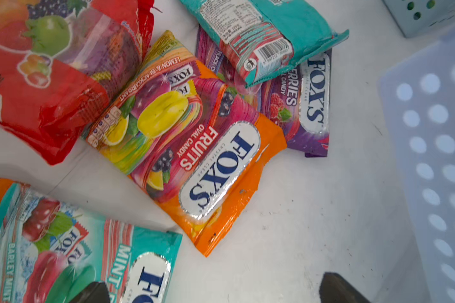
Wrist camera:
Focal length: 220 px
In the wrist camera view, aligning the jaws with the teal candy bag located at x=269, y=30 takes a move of 6.0cm right and 10.2cm up.
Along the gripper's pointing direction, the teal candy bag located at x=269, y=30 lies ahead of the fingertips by 15.5cm.
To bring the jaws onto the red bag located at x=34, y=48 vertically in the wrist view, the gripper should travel 8.9cm up.
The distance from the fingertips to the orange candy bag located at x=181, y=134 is 11.7cm.
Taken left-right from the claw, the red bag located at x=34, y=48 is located 12.3cm left.
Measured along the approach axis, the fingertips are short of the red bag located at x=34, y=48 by 11.7cm.
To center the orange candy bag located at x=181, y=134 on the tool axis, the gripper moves 1.5cm left and 2.8cm up.
